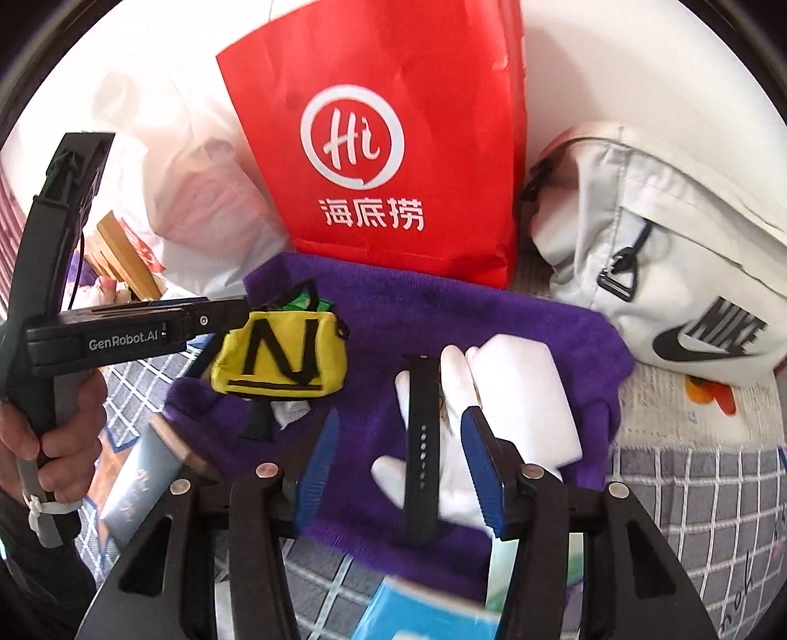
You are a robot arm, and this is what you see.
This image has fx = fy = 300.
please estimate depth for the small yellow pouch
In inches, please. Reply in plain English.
Seen from the camera, the small yellow pouch lies at a depth of 8.8 inches.
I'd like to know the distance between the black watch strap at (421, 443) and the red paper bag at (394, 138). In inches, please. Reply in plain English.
From the black watch strap to the red paper bag it is 7.9 inches.
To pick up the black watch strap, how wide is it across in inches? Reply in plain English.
Edge to edge, the black watch strap spans 0.8 inches.
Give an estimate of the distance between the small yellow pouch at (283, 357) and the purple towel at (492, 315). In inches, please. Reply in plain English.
Between the small yellow pouch and the purple towel, the distance is 6.7 inches.
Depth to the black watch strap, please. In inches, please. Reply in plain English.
Along the camera's viewing axis, the black watch strap is 7.2 inches out.
